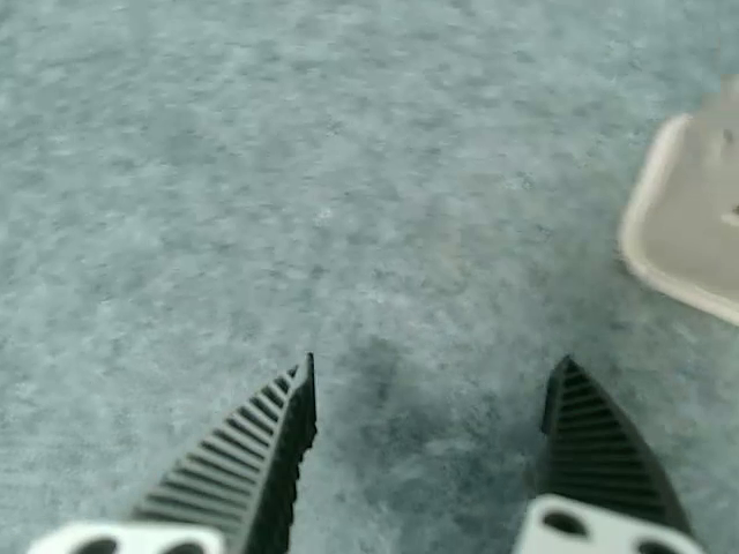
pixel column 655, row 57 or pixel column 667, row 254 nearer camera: Pixel column 667, row 254
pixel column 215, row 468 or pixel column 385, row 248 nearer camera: Pixel column 215, row 468
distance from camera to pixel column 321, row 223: 15cm
